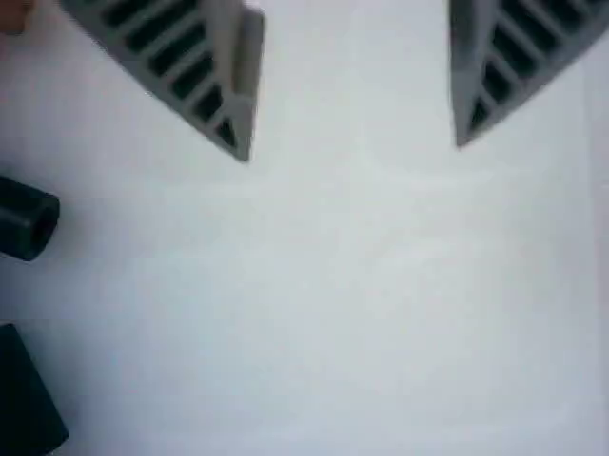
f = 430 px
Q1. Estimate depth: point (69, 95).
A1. 23.5 centimetres

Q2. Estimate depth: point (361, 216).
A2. 23.5 centimetres

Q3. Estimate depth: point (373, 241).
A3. 23.5 centimetres

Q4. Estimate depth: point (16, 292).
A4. 22.6 centimetres

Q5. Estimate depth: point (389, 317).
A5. 23.2 centimetres

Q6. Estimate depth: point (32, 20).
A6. 23.7 centimetres

